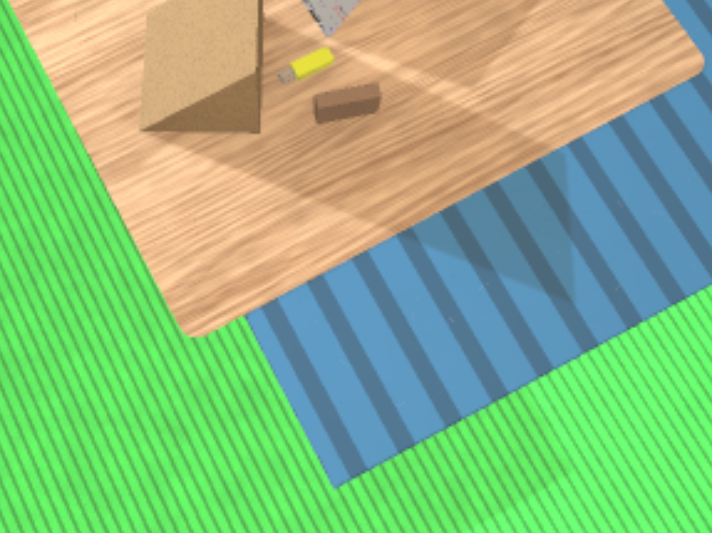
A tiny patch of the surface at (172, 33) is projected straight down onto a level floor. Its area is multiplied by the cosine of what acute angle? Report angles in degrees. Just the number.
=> 47
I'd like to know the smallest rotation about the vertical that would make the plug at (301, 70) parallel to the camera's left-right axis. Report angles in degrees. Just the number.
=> 29
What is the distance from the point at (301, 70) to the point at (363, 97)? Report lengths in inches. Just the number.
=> 2.9
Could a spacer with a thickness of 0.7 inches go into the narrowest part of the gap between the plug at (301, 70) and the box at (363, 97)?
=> yep
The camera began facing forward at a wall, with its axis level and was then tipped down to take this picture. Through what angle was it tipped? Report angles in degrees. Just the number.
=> 74
